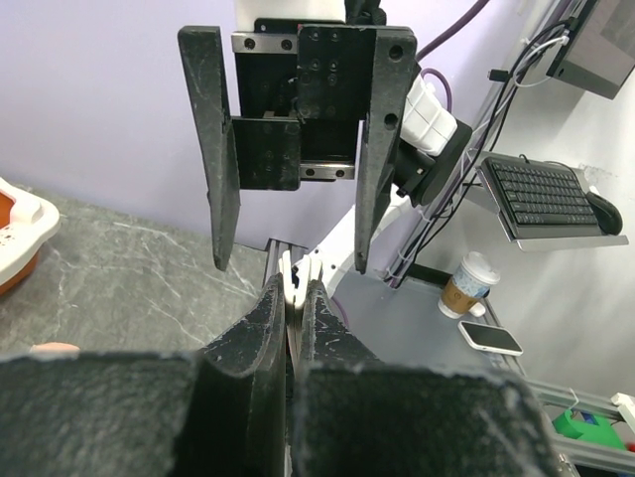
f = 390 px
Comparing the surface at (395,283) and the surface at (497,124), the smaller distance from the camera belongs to the surface at (497,124).
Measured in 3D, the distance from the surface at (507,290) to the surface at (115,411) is 116.1 cm.
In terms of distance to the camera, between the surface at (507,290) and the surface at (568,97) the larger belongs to the surface at (507,290).
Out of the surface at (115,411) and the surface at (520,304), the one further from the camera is the surface at (520,304).
